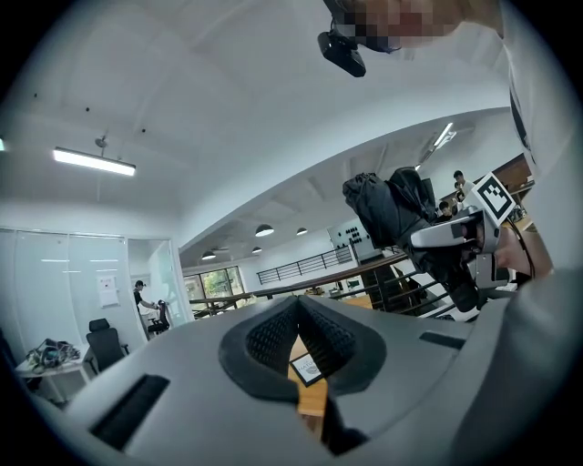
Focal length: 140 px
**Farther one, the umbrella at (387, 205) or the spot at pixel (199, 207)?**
spot at pixel (199, 207)

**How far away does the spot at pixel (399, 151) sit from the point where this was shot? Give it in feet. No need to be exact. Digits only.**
12

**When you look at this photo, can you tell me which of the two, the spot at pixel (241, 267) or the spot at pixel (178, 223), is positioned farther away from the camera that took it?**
spot at pixel (241, 267)

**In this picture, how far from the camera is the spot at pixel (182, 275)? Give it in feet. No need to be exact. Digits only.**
8

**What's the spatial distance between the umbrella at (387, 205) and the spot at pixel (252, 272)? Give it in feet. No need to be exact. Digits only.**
30

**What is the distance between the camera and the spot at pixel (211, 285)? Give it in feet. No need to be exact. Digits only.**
20

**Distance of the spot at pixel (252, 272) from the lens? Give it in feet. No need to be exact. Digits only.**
27

